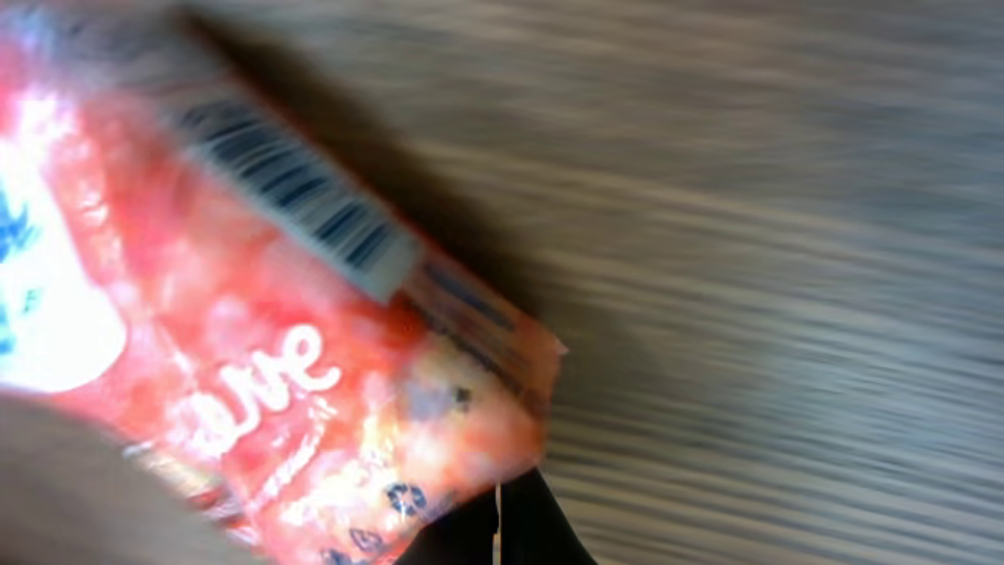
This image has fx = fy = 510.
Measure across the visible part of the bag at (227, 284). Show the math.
Physical span ≈ 5.3 cm
Edge pixels: (109, 427), (331, 161)
Apparent span = √((331 − 109)² + (427 − 161)²) = 346 px
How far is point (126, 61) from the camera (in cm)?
6.5
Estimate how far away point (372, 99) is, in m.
0.072
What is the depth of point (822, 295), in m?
0.073
